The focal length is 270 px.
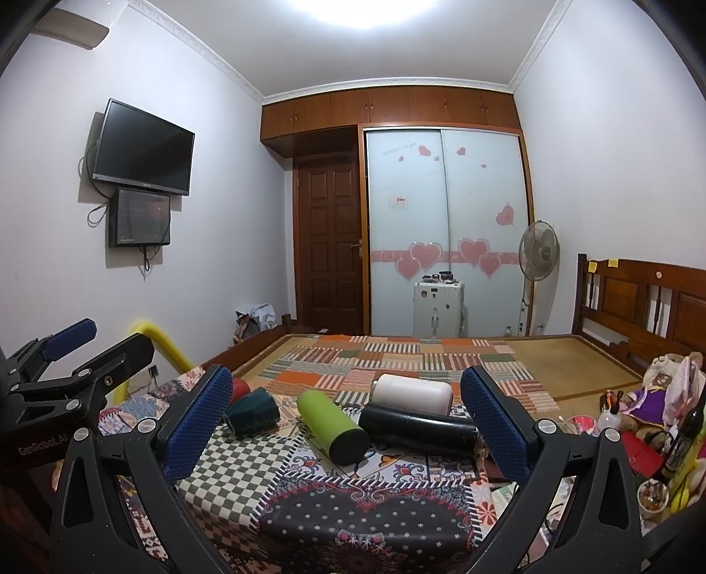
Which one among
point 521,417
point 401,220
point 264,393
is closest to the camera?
point 521,417

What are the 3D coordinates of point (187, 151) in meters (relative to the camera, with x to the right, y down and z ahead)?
(-0.989, -0.888, 1.332)

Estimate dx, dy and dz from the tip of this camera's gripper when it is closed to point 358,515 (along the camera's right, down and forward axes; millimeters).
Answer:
(15, 226, 114)

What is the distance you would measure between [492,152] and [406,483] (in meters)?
2.561

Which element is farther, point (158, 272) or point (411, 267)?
point (411, 267)

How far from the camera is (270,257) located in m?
2.797

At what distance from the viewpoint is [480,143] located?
1963 millimetres

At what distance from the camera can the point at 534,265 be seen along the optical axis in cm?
155.6

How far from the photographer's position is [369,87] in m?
2.054

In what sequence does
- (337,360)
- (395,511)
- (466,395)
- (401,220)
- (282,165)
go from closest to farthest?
(466,395)
(395,511)
(337,360)
(401,220)
(282,165)

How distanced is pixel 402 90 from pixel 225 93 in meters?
1.596

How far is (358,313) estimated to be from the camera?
3.060 m

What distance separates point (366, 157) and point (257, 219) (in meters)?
1.176

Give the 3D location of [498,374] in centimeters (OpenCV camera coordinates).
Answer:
(63.8, 33.8, 97.4)

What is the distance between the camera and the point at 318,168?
2.942m

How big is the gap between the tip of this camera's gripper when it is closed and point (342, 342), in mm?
1396

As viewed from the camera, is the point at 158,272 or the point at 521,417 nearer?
the point at 521,417

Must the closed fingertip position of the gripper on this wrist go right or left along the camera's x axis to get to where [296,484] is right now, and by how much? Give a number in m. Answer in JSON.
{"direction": "left", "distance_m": 0.067}

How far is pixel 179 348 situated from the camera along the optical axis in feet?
4.839

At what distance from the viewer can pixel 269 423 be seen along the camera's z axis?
0.430 meters

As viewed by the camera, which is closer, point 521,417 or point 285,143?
point 521,417

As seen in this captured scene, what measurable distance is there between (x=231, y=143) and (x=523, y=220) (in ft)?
8.570

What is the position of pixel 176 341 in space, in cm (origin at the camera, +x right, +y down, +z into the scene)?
(-105.1, 30.4, 144.9)

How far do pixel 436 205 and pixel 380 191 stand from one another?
0.507m

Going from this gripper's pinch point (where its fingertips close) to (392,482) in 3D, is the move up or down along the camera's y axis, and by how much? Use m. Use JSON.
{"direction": "down", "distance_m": 0.221}

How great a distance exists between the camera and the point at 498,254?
208.5 centimetres

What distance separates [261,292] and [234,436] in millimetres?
2290
